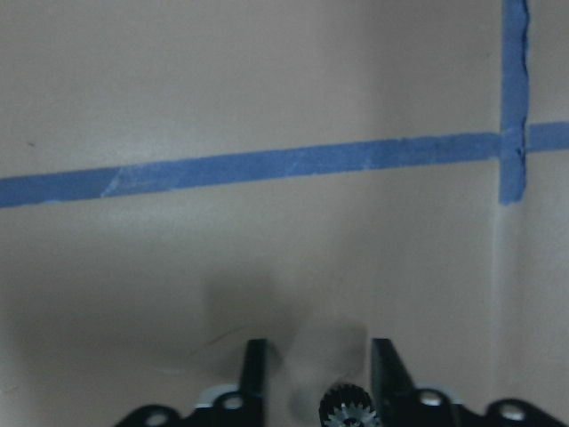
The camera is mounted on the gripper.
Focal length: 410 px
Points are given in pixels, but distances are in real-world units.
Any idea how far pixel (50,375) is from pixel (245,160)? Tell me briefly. About 11.0 cm apart.
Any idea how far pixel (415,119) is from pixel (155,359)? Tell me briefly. About 12.9 cm apart.
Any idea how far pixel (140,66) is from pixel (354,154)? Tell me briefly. About 7.7 cm apart.
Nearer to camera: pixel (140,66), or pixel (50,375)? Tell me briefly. pixel (140,66)
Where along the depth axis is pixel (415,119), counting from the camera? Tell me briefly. It's roughly 14.2 cm from the lens.
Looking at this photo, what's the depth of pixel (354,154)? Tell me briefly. Pixel (354,154) sits about 14.3 cm away.
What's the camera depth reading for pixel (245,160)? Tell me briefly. 14.2 cm or so.
